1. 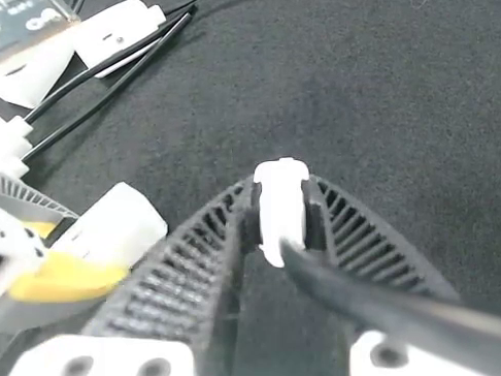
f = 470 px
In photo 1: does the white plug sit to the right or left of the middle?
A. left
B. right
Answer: A
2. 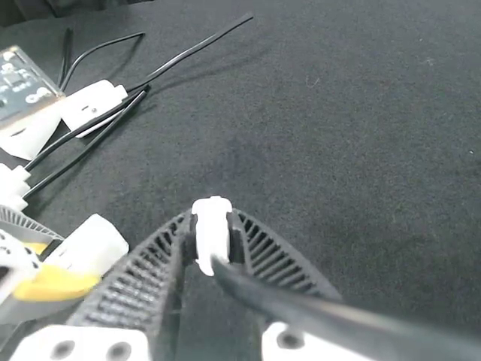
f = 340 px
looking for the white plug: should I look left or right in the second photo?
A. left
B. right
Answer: A
